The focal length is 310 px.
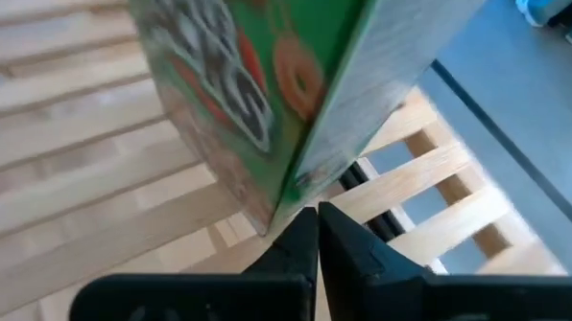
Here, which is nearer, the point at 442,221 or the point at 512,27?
the point at 442,221

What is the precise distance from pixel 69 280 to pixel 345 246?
102 mm

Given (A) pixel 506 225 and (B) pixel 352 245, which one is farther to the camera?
(A) pixel 506 225

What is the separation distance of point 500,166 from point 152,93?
68.21 inches

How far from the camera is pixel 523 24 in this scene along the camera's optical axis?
2038mm

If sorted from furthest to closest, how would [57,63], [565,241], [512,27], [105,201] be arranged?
[512,27]
[565,241]
[57,63]
[105,201]

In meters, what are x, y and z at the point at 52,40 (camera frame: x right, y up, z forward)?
(-0.119, 0.061, 0.157)

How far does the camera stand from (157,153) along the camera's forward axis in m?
0.137

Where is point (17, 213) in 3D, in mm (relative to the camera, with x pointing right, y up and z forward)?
(-102, -20, 118)

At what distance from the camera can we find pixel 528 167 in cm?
150.8

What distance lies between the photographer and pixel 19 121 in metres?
0.136

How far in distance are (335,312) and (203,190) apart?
0.247 ft

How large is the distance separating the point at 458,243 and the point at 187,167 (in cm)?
12.5

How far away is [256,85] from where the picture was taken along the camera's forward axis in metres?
0.074

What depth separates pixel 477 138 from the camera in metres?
1.546

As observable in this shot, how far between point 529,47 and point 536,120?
0.593 meters

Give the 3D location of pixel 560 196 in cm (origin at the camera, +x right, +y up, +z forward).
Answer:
(130.8, -17.4, 145.5)

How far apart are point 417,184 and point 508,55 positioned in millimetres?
2261

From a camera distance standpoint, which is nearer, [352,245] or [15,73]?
[352,245]

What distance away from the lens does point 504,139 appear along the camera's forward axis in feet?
5.136

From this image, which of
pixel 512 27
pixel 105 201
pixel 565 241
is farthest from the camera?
pixel 512 27

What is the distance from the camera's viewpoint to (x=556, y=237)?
135.3 cm

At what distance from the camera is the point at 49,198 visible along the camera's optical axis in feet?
0.400
